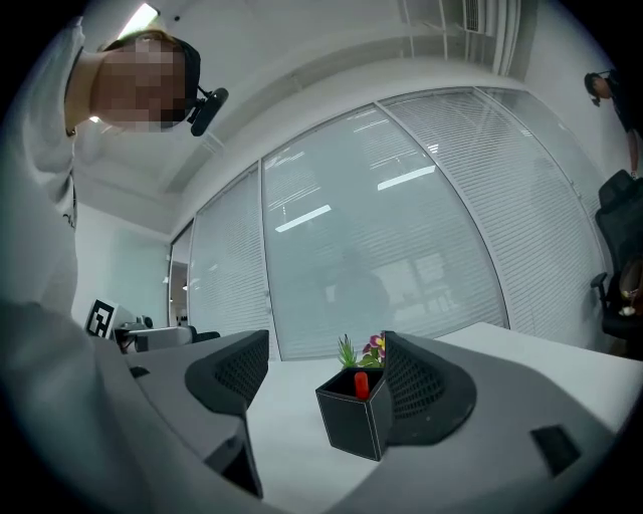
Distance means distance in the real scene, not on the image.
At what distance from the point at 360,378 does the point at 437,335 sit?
551 millimetres

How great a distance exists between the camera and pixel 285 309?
751 millimetres

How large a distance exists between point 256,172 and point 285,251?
875 mm

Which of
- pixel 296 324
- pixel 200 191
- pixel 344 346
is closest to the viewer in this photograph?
pixel 344 346

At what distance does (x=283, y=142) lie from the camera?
3.562 ft

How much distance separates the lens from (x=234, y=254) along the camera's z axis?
1006mm

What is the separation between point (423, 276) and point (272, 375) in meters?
0.729

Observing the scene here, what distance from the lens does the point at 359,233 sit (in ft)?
2.284

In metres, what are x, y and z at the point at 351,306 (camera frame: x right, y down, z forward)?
(0.126, 0.217, 0.638)

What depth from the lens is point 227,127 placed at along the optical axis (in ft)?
5.028

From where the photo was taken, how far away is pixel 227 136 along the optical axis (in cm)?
163.2

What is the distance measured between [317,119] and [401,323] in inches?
60.45

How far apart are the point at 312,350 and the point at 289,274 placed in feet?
1.311

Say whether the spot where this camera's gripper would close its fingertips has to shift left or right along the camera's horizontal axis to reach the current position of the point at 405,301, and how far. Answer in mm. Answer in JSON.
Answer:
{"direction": "right", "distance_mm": 345}

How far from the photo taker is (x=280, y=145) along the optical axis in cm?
109.7

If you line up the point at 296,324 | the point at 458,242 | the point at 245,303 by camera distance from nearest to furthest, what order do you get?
1. the point at 458,242
2. the point at 296,324
3. the point at 245,303

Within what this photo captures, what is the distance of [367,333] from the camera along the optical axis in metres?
0.586

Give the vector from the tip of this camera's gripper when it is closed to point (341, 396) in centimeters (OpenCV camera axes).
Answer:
(3.2, 12.8, 4.9)

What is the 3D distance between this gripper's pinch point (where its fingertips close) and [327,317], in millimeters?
603

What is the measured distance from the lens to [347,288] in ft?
2.173

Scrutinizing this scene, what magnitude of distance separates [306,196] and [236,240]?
61.8cm

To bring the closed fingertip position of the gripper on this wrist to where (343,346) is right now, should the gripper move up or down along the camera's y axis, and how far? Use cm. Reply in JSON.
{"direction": "down", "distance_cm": 22.0}

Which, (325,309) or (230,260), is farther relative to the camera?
(230,260)

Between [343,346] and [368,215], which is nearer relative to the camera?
[343,346]

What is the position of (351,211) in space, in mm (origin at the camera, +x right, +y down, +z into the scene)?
(145, -231, 736)

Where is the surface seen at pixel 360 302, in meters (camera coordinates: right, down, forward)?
(0.164, 0.196, 0.627)

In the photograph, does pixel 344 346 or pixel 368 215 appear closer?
pixel 344 346
